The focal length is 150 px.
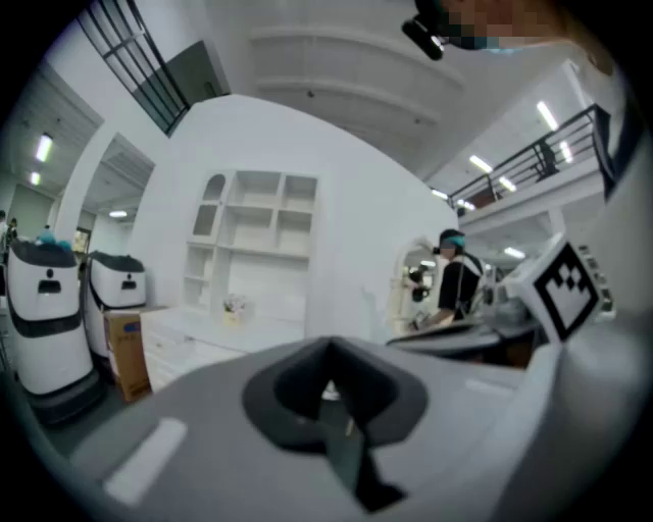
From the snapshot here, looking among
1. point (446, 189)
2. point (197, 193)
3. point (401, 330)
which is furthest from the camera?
point (446, 189)

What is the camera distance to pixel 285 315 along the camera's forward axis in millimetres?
1164

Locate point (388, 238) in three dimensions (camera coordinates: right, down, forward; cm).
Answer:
(56.9, -21.7, 137.1)

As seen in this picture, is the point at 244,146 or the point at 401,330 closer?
the point at 401,330

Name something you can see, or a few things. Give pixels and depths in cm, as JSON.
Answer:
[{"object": "desk", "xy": [194, 327], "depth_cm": 65.1}]

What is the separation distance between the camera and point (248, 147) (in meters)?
1.301

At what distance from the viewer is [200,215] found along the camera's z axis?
965 mm

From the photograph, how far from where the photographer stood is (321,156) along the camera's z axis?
1.376m

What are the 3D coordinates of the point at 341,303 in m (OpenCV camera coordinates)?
(0.118, 0.355, 1.261)

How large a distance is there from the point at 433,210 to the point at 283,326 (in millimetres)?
1871

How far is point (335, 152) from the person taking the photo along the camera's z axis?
55.14 inches

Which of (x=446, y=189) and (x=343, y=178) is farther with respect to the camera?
(x=446, y=189)

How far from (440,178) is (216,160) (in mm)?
5795

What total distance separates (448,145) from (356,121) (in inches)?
109.62

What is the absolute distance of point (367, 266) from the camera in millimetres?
1320

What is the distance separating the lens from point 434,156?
3.665 metres

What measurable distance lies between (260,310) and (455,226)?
2246 mm

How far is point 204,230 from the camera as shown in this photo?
0.961 m
